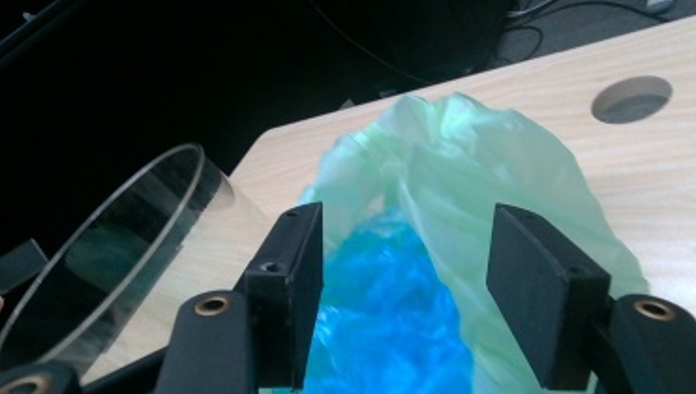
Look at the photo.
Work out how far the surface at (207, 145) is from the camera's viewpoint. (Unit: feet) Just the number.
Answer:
4.2
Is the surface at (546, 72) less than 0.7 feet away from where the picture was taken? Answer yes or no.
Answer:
no
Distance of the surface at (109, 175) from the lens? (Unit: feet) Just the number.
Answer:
3.6
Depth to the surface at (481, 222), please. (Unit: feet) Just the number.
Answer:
0.5
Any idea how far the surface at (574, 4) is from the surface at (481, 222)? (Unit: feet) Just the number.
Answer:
6.3
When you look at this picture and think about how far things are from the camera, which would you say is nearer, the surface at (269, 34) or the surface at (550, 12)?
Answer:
surface at (269, 34)
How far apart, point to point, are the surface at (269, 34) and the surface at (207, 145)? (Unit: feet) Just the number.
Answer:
1.5
